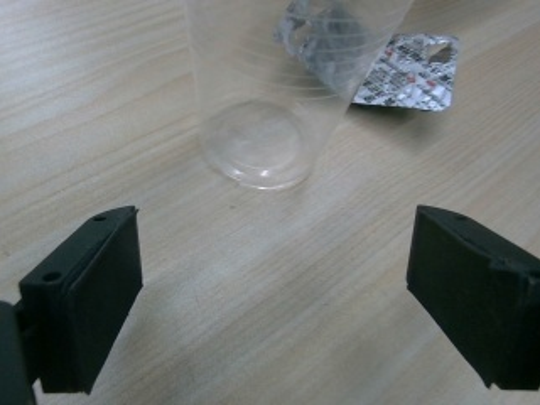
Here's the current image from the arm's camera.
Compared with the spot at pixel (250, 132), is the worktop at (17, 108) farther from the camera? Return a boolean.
true
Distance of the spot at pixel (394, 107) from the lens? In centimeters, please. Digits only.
18.0
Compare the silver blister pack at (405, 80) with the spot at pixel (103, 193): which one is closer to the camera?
spot at pixel (103, 193)
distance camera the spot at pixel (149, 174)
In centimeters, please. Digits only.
13.9
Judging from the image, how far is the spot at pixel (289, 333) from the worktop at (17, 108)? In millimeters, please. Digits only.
139
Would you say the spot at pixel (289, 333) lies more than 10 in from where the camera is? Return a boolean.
false
